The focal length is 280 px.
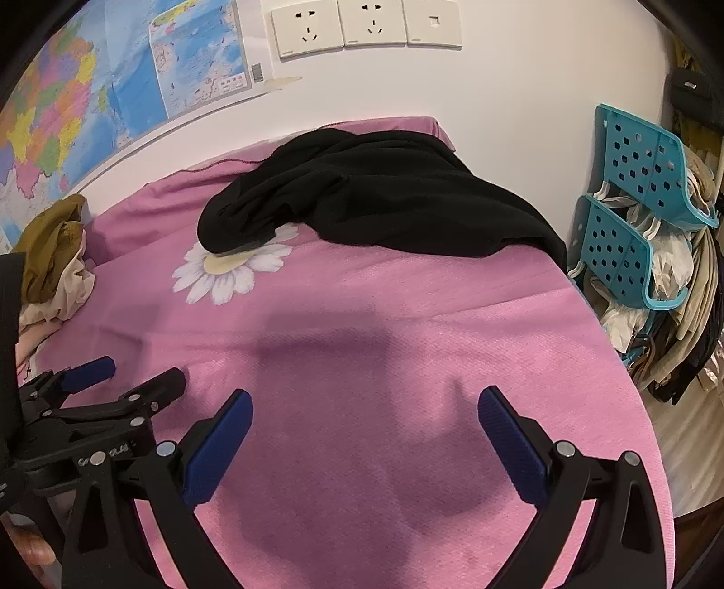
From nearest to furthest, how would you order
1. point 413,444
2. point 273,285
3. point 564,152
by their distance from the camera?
1. point 413,444
2. point 273,285
3. point 564,152

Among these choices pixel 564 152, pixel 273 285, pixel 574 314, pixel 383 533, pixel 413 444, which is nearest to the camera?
pixel 383 533

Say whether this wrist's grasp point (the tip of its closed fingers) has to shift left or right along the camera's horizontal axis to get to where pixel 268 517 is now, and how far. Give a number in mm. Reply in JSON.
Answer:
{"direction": "left", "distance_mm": 47}

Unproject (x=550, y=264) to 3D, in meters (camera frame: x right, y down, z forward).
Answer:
(0.153, -0.040, 0.187)

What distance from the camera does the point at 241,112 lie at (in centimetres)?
28.5

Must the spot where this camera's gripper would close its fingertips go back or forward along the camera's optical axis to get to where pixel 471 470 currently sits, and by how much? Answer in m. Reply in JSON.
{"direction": "back", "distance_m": 0.022}

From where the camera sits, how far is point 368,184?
0.744 feet

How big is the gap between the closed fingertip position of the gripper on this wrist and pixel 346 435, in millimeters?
26

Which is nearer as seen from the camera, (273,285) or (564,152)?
(273,285)

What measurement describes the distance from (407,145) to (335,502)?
0.37 metres

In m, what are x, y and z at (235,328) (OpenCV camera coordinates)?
(-0.090, 0.011, 0.183)

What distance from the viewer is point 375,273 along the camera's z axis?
0.664 ft

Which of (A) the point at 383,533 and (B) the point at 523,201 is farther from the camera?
(B) the point at 523,201

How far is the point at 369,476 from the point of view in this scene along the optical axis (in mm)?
113

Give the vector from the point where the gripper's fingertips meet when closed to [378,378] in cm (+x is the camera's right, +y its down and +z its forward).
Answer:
(0.7, -0.2, 1.6)

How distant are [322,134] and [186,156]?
21.3 centimetres

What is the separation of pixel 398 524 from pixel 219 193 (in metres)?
0.36

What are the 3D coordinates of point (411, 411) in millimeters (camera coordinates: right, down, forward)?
(24, 49, 131)

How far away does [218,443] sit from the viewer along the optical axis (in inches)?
3.12

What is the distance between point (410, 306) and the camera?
17.6cm

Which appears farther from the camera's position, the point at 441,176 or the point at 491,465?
the point at 441,176

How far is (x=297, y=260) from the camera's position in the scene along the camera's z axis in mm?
225

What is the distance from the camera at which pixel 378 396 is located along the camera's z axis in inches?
5.47

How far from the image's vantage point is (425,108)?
12.63 inches

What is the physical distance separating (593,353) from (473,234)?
12.3cm

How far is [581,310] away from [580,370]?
0.05m
